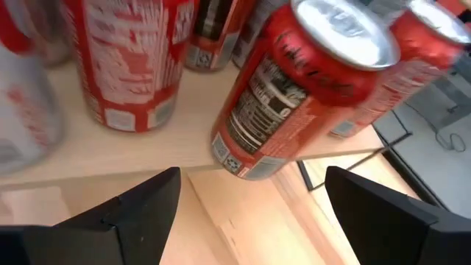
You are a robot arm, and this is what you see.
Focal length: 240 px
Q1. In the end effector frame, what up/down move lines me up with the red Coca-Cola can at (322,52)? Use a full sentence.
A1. In the wrist camera image, the vertical offset of the red Coca-Cola can at (322,52) from the gripper's pointing line is 5.2 cm up.

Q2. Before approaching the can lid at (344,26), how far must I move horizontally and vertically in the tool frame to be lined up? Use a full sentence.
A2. The alignment correction needed for the can lid at (344,26) in gripper coordinates is 4.2 cm right and 6.4 cm up.

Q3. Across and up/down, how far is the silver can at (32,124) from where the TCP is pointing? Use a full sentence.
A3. Aligning the claw with the silver can at (32,124) in the gripper's frame takes 11.4 cm left and 1.8 cm up.

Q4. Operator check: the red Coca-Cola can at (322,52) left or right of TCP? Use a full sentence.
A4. To line up with the red Coca-Cola can at (322,52), the gripper must shift right.

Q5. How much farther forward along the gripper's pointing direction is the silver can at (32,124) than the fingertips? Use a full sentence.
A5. Measured along the approach axis, the fingertips are short of the silver can at (32,124) by 1.8 cm.

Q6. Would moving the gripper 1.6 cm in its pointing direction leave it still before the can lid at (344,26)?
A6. Yes.

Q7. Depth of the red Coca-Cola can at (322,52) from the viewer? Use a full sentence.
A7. The distance from the camera to the red Coca-Cola can at (322,52) is 10.5 cm.

